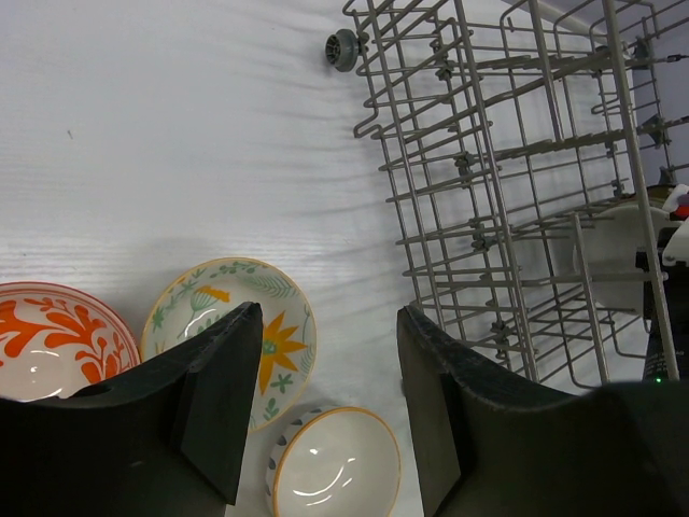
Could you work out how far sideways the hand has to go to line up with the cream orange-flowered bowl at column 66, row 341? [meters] From here, 0.17 m left.
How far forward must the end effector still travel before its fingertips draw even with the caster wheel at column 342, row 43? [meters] That'd be 0.30 m.
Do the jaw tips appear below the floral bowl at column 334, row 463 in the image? No.
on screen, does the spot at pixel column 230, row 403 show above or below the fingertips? In the picture, the spot at pixel column 230, row 403 is below the fingertips.
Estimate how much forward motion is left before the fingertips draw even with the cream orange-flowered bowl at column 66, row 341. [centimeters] 5 cm.
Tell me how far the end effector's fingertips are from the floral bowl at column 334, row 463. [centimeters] I estimate 26 cm.
